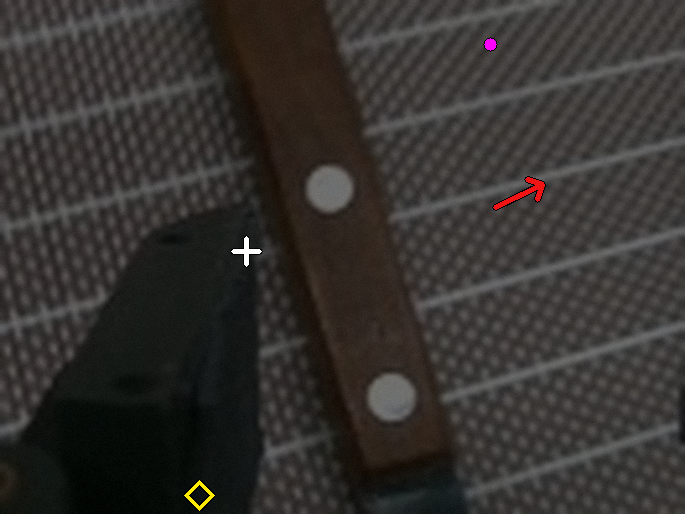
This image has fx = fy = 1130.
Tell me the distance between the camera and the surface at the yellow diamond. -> 3.1 inches.
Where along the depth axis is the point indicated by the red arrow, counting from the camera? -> 6.3 inches.
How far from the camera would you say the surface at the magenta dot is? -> 6.5 inches.
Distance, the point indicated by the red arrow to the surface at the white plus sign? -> 2.7 inches.
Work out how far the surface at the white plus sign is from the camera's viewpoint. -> 4.0 inches.
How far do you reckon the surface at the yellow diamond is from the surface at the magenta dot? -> 4.0 inches.
